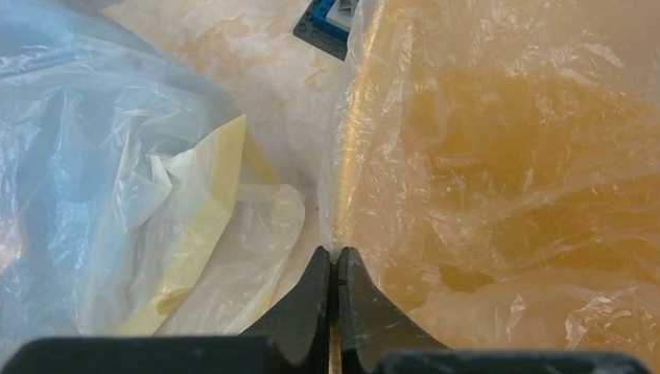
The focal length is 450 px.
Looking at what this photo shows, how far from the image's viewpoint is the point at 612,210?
0.806 feet

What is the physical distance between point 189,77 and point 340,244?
223 mm

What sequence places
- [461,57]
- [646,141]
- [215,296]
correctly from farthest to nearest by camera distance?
[215,296], [646,141], [461,57]

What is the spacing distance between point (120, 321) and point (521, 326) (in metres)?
0.258

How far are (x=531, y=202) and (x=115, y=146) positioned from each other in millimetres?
246

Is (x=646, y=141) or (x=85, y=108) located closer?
(x=646, y=141)

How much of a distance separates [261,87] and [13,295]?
11.93 inches

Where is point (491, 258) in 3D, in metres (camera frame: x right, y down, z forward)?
(0.092, 0.041, 0.254)

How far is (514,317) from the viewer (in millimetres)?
239

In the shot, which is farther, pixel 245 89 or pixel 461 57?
pixel 245 89

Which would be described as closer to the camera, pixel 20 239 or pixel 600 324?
pixel 600 324

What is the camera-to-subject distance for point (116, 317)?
30.2cm

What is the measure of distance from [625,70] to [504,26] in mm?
69

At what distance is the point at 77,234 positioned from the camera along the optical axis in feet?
0.910

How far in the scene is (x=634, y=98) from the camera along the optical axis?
0.229 m

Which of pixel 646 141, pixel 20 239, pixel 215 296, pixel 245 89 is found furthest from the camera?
pixel 245 89

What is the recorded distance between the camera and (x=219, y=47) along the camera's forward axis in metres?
0.499

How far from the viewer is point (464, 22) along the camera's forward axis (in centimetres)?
20.3

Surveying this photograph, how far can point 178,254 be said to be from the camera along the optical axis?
1.092 ft

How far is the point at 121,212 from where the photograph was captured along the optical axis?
0.891 ft

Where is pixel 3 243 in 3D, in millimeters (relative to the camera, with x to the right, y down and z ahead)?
(-190, 33, 262)

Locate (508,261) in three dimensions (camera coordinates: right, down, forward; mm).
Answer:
(102, 43, 254)

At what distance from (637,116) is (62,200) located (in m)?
0.329
